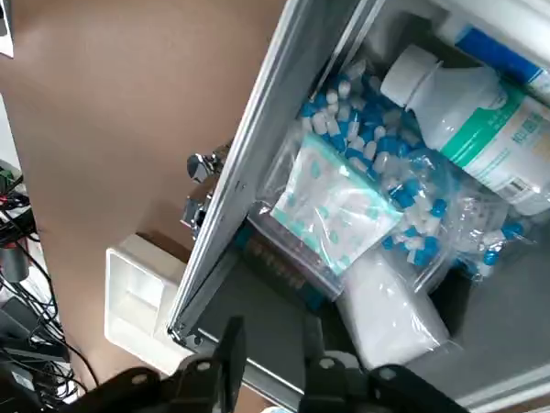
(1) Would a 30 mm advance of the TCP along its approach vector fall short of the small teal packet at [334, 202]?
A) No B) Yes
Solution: B)
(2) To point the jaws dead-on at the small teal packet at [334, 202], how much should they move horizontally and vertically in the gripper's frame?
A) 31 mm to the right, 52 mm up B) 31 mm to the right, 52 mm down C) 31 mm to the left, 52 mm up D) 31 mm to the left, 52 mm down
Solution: A)
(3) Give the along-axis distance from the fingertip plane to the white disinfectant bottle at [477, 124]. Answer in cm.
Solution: 1.5 cm
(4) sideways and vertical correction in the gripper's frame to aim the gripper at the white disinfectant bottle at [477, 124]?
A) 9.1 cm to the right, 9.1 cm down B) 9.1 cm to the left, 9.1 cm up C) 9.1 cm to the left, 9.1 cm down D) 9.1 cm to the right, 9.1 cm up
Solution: D)
